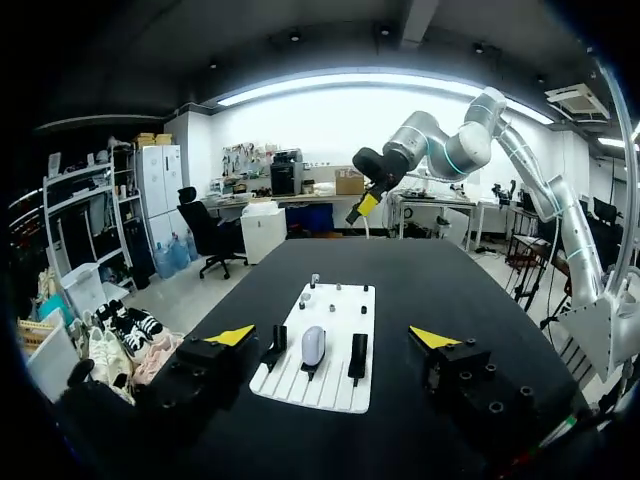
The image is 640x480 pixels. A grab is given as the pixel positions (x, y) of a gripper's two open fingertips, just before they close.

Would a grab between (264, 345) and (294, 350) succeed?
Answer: Yes

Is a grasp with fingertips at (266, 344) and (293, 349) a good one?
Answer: Yes

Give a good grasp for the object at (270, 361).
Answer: [[260, 350], [290, 359]]

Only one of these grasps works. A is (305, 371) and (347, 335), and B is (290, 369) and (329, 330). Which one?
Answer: B

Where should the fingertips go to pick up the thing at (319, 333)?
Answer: [[297, 351], [329, 355]]

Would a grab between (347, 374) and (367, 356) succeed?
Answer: No

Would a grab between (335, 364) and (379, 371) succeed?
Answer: Yes

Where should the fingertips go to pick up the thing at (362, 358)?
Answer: [[342, 363], [373, 365]]

